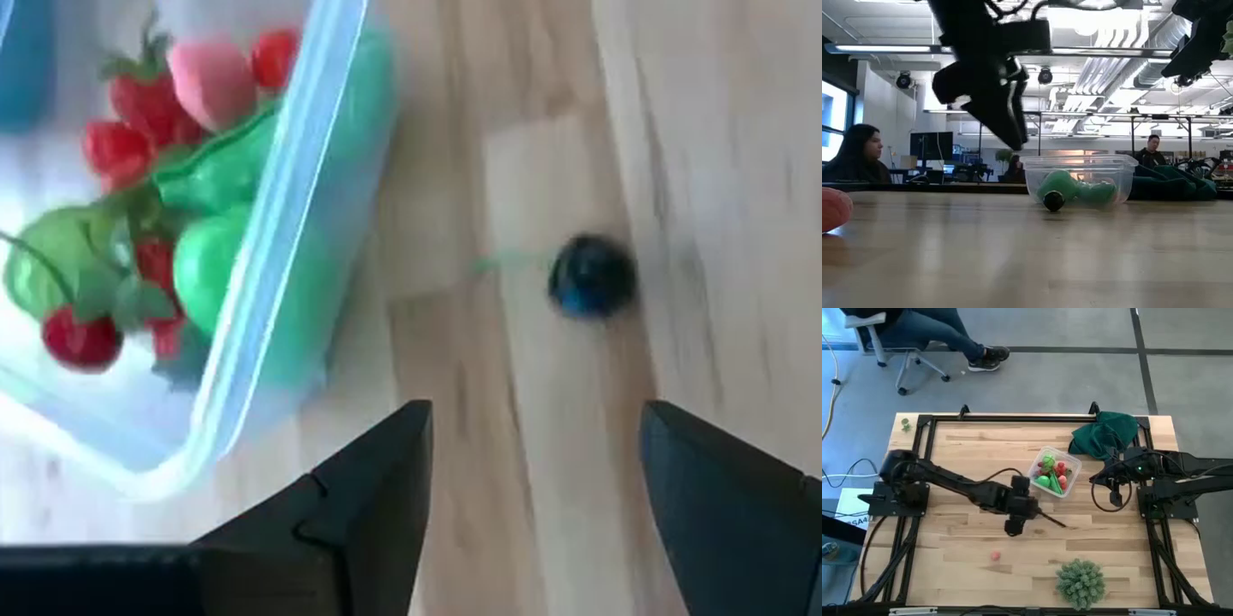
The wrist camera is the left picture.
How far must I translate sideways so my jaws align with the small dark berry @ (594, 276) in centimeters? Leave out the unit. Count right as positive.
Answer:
1.8
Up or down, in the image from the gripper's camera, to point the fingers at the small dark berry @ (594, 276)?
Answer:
up
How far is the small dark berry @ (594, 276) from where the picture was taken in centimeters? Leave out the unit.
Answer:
16.8
